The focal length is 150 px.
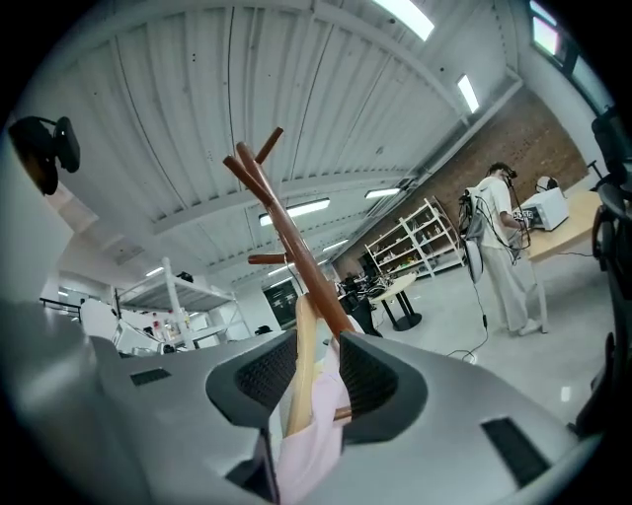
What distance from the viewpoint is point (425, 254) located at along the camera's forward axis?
3.866 meters

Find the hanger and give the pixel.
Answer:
(305, 340)

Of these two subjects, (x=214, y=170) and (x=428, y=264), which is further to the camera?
(x=428, y=264)

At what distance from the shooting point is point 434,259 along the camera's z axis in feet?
12.627

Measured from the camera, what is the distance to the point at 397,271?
4.927 m

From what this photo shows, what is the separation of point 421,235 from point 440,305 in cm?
237.5

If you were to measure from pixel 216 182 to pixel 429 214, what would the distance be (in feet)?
15.589

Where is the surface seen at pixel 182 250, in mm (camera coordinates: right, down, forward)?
(-2270, -95, 2070)

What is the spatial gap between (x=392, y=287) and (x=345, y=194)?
2206 mm

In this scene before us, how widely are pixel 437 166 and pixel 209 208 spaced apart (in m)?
5.030

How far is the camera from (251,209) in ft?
7.317

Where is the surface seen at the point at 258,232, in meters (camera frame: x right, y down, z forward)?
(-1.170, -0.481, 2.962)

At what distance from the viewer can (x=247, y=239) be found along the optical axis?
9.785ft

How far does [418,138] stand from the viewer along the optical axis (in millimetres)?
2205

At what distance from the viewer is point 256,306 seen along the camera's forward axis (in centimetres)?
462.3

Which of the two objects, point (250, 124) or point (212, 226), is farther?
point (212, 226)

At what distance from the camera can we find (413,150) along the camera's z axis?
2537 mm

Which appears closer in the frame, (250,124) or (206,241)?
(250,124)
